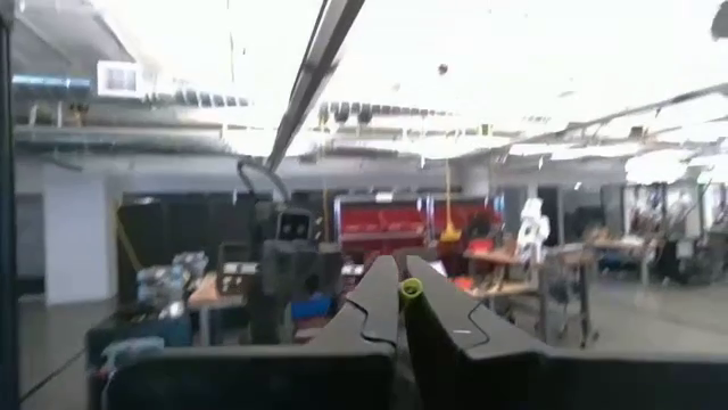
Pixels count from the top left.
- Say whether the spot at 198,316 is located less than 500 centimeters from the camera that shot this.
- yep
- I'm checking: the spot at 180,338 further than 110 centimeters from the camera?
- yep
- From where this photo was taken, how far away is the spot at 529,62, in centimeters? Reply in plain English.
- The depth of the spot at 529,62 is 392.3 centimeters.
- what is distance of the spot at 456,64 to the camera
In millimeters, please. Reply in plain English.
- The camera sees the spot at 456,64 at a depth of 3984 millimeters.
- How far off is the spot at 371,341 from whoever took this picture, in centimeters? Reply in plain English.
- From the lens, the spot at 371,341 is about 6.0 centimeters away.
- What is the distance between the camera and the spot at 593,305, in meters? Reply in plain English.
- The spot at 593,305 sits 5.034 meters from the camera.
